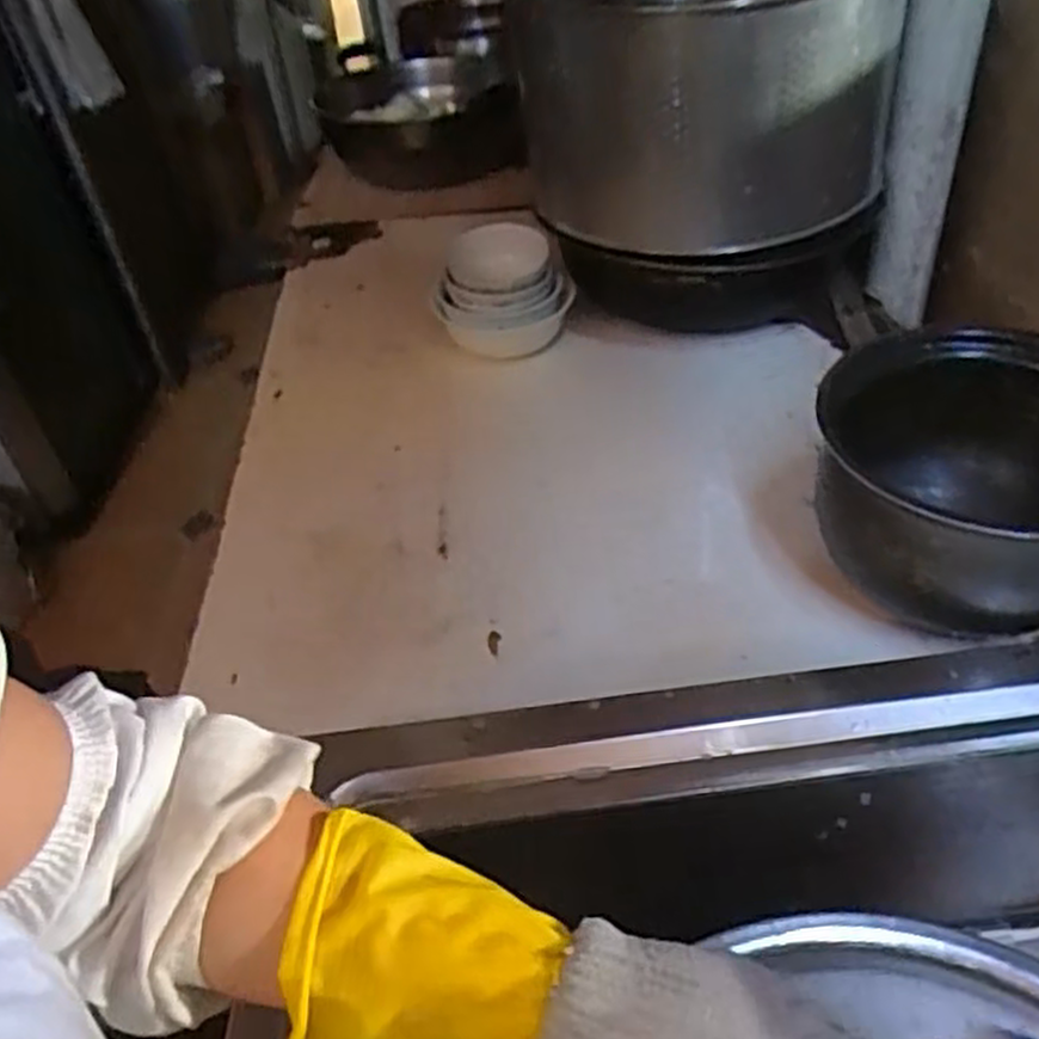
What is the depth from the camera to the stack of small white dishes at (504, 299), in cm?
97.6
